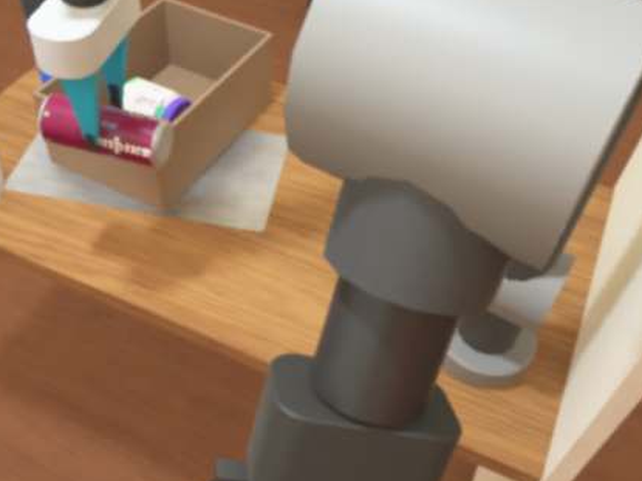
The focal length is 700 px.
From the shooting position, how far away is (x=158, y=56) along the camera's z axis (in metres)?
1.160

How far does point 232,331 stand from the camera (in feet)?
2.758

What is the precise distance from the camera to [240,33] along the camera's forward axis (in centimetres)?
108.8

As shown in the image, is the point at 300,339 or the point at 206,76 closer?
the point at 300,339

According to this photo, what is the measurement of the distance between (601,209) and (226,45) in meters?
0.614

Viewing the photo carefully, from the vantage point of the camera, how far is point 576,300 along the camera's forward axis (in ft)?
3.012

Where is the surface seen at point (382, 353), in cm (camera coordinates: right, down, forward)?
(2.3, 4.2, 26.4)

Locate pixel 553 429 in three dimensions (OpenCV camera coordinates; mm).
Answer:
(257, 210, 788)

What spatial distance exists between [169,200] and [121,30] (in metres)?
0.341

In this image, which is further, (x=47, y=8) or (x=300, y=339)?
(x=300, y=339)

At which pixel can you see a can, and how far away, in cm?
(113, 132), 72.1 cm

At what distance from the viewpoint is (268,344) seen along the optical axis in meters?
0.833

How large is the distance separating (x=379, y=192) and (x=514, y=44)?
6.3cm

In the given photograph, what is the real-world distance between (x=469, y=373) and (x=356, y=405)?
555 millimetres

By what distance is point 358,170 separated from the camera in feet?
0.804

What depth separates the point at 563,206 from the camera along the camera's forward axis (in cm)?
20.9

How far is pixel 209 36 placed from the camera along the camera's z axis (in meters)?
1.121
